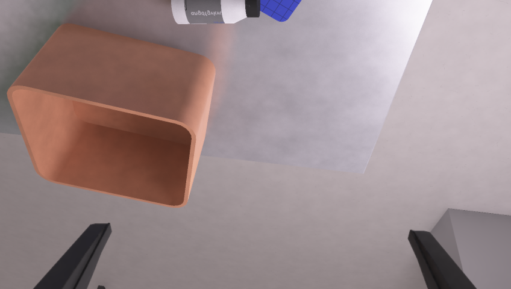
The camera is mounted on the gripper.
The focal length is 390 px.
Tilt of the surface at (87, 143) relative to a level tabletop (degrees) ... 90 degrees
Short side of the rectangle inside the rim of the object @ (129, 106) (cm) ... 18 centimeters
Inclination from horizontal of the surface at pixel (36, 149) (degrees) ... 90 degrees
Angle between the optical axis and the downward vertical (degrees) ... 49 degrees
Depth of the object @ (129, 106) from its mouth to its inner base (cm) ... 12 centimeters
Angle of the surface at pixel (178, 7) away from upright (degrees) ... 69 degrees
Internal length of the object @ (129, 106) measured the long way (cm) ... 21 centimeters
